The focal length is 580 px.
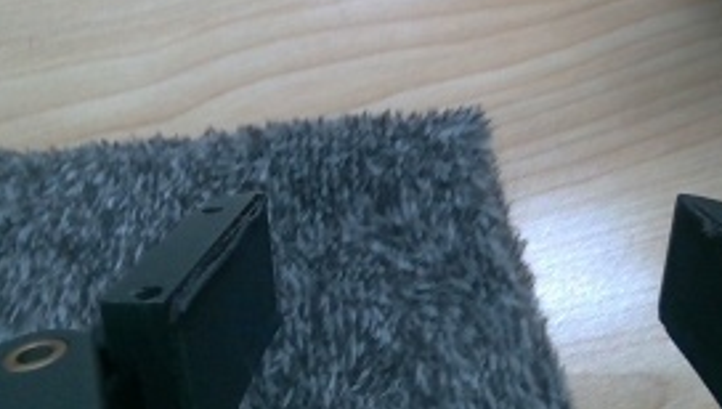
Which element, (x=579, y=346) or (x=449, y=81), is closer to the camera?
(x=579, y=346)

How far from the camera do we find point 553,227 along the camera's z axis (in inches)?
5.68

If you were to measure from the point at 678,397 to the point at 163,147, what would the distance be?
13.1 cm

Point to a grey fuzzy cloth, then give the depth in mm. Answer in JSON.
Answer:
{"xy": [375, 386], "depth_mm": 118}

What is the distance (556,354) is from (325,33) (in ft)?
0.39

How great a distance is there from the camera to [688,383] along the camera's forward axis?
12.1cm

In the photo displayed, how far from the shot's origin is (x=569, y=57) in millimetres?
174

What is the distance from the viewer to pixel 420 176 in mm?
133

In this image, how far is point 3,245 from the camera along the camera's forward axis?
13.3 centimetres

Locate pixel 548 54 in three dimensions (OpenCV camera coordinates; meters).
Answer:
(0.058, -0.046, 0.175)

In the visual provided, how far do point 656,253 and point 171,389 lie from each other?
120 mm

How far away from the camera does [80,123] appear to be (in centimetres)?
16.9

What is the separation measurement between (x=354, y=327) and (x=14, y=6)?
15.2 cm

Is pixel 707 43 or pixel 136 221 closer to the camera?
pixel 136 221

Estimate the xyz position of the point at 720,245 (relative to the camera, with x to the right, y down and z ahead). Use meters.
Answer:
(0.054, 0.006, 0.080)

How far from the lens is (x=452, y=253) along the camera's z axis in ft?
0.42

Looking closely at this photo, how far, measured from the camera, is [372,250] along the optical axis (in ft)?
0.42
